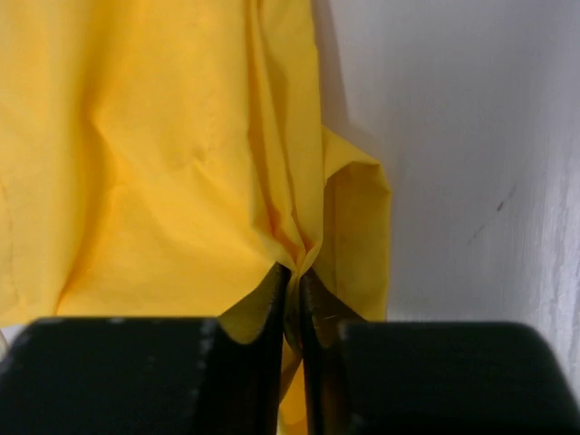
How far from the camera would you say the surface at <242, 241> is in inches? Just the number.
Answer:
6.0
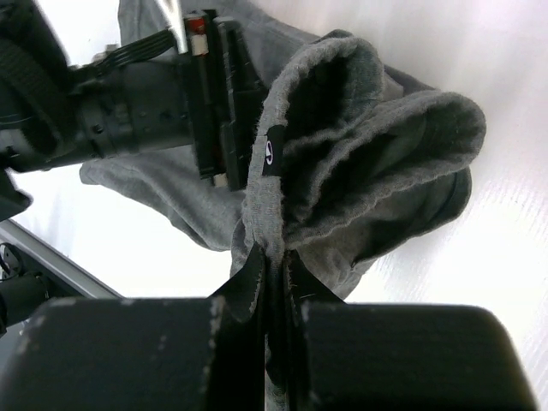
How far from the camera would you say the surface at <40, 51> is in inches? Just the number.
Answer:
5.9
